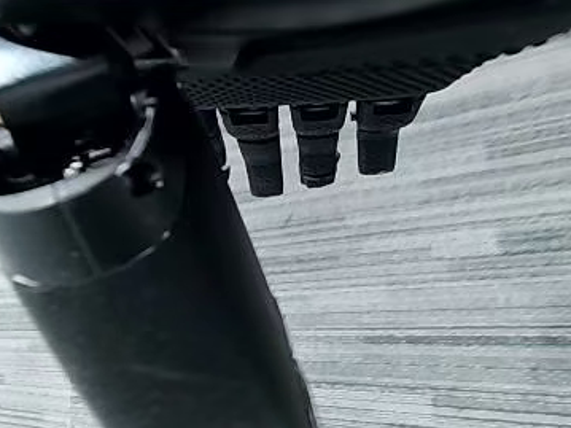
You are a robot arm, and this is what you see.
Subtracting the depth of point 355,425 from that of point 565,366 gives -0.099 m.
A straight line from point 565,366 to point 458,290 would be 0.131 m long.
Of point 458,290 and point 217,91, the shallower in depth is point 217,91.
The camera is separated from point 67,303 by 0.060 m.
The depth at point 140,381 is 0.067 m.
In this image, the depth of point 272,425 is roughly 0.079 m.
